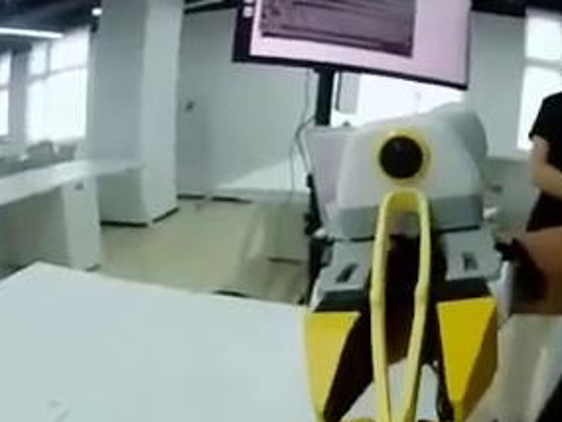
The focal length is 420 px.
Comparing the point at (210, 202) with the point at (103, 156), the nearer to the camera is the point at (103, 156).
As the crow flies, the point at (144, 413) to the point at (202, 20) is 5.2 meters.
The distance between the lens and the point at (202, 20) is 4.9 meters.
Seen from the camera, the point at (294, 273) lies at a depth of 3.1 meters.
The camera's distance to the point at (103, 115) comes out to 4.3 meters.
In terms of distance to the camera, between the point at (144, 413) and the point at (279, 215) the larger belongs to the point at (279, 215).
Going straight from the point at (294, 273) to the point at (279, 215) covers 0.6 meters.
